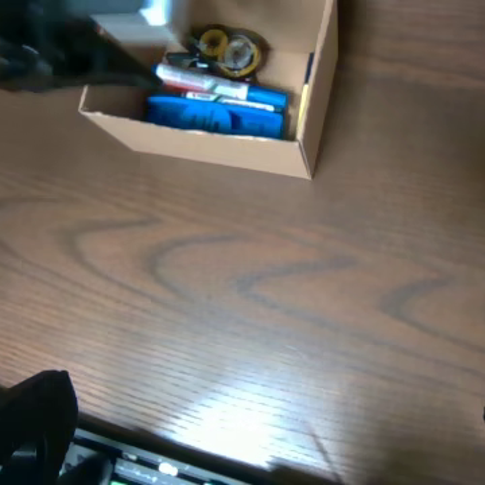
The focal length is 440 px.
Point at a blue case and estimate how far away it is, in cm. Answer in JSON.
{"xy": [174, 112], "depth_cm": 43.1}
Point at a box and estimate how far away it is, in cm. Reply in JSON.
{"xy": [297, 22], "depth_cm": 40.0}
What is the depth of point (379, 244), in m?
0.40
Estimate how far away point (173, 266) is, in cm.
43.0
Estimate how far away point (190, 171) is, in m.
0.44
